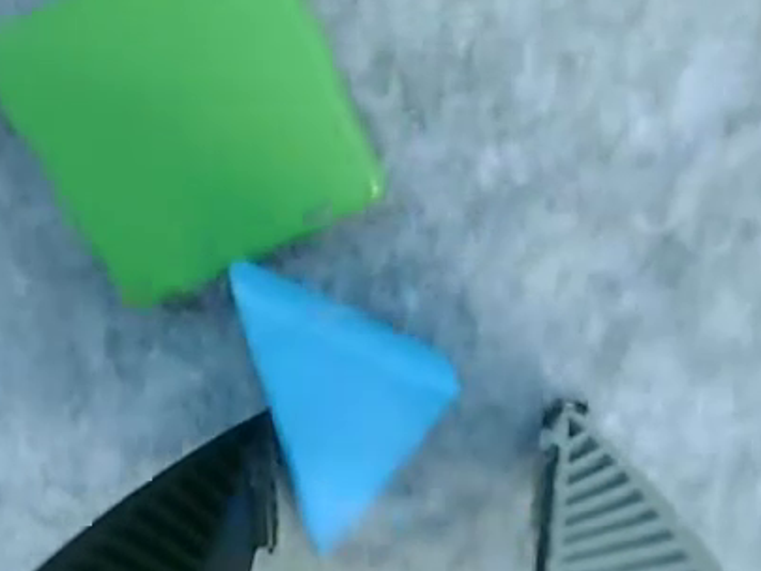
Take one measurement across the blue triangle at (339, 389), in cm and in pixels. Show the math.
Real size ~ 2.4 cm
Edge pixels: (271, 410), (444, 357)
Apparent size = sqrt((444 - 271)**2 + (410 - 357)**2) = 181 px
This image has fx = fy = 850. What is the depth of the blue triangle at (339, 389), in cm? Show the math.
Depth = focal length * real size / apparent size = 850 * 2.4 / 181 = 11.3 cm
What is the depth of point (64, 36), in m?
0.092
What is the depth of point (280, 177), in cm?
9.8
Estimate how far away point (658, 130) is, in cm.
10.3
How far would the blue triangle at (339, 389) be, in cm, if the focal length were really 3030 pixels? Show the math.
Depth = focal length * real size / apparent size = 3030 * 2.4 / 181 = 40.2 cm
